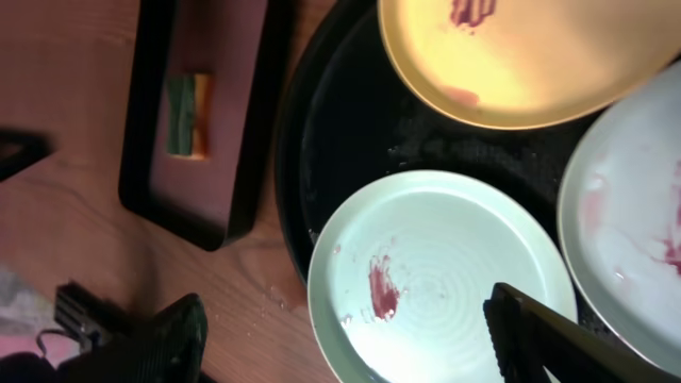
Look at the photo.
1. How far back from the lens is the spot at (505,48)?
about 22.7 cm
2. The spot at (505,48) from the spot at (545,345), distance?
about 21.0 cm
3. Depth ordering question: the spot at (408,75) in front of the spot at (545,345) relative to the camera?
no
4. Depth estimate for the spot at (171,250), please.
about 43.3 cm
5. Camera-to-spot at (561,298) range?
about 21.9 cm
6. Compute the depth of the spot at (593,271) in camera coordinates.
about 21.4 cm
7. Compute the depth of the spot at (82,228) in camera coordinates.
about 54.2 cm
